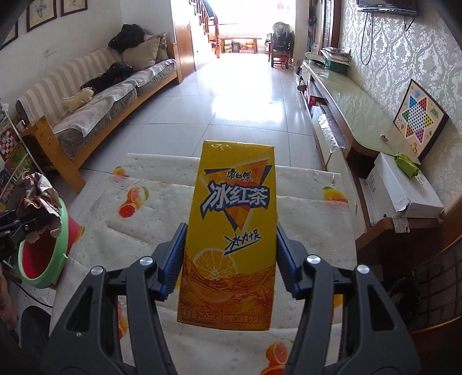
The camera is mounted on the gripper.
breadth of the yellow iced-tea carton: 5.4 cm
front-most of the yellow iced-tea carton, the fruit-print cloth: The yellow iced-tea carton
